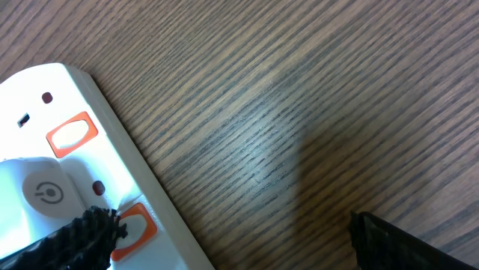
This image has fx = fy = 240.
- jaw tips to the socket at pixel <52, 97> forward along the gripper's axis: 45 mm.
- alignment offset from the gripper's centerline to the socket at pixel <52, 97>: 93 mm to the left and 37 mm up.
